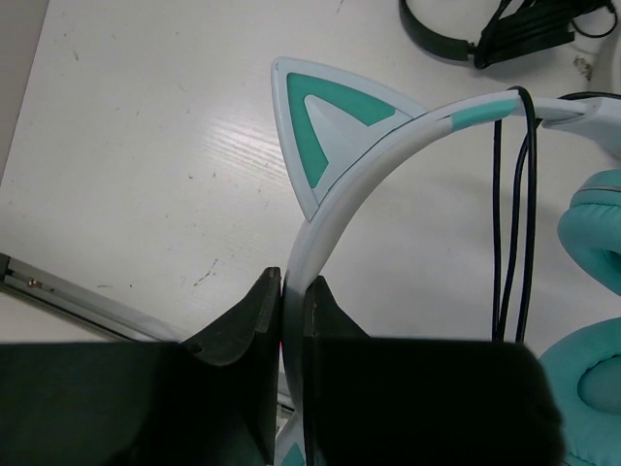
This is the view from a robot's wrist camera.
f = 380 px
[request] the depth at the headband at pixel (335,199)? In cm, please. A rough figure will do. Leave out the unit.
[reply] 12
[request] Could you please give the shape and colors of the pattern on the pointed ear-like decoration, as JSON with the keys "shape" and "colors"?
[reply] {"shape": "triangle", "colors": ["white", "teal"]}
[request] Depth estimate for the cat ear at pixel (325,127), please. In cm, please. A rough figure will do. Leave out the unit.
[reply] 12
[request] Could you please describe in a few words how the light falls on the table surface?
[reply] Soft, with a faint glare
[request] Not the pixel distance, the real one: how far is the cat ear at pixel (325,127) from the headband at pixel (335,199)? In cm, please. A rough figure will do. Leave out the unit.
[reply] 2
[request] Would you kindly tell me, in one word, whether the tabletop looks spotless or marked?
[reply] Marked
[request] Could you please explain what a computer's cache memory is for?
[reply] Cache memory keeps frequently used data close to the processor so that it can be accessed more quickly.
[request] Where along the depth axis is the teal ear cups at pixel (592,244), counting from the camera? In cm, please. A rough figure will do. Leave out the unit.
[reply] 16
